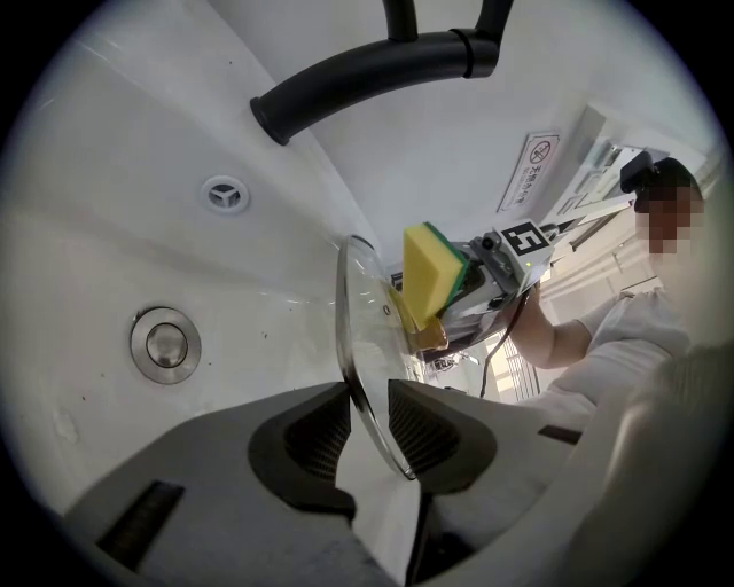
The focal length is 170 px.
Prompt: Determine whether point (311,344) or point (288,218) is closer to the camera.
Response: Point (288,218).

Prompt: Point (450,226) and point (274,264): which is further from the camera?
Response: Point (450,226) sits farther back.

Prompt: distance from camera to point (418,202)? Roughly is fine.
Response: Looks like 12 inches.

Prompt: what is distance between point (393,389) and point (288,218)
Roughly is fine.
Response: About 6 inches.

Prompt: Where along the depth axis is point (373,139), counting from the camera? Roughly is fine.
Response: The camera is 7 inches from point (373,139).

